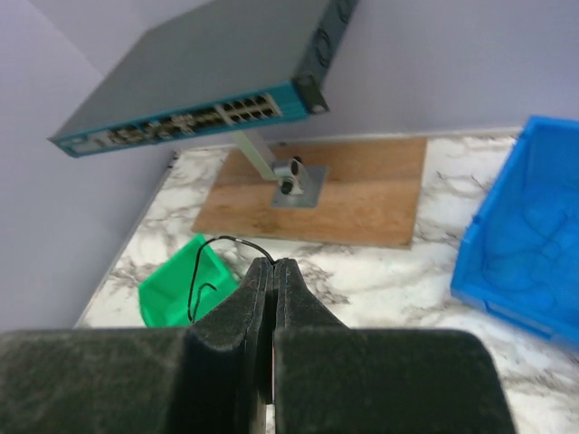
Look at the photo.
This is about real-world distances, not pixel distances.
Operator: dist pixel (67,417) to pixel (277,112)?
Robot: Just about 332 mm.
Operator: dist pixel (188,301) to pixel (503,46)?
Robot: Just about 637 mm.
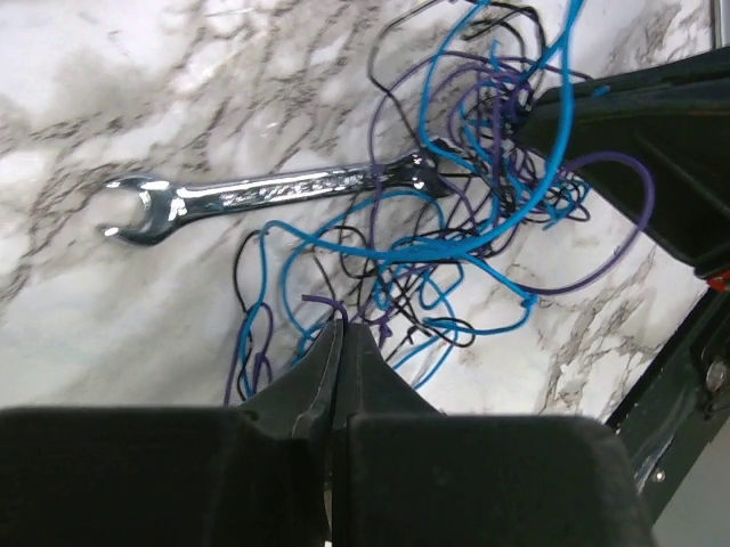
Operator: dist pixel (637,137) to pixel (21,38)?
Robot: Just about 194 mm.
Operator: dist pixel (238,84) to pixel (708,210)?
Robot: Just about 170 mm.
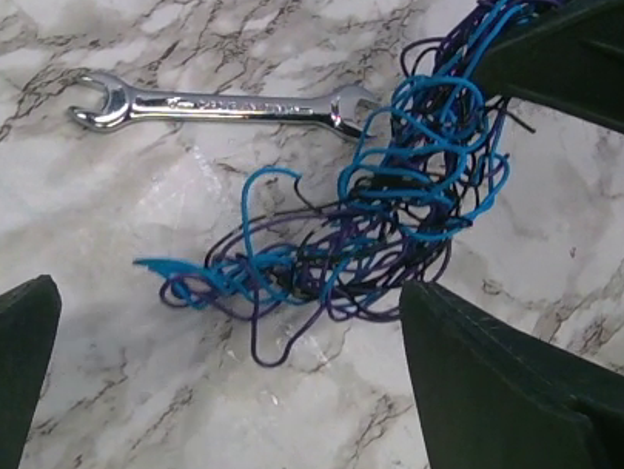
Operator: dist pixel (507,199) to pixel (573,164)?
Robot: Just about 65 mm.
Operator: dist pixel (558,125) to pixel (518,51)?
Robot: Just about 190 mm.
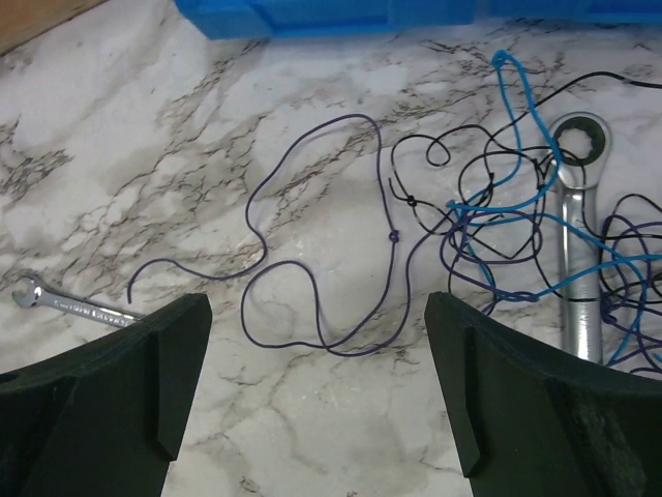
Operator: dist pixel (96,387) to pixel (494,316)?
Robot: Just about 208 mm.
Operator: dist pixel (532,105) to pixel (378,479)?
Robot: Just about 239 mm.
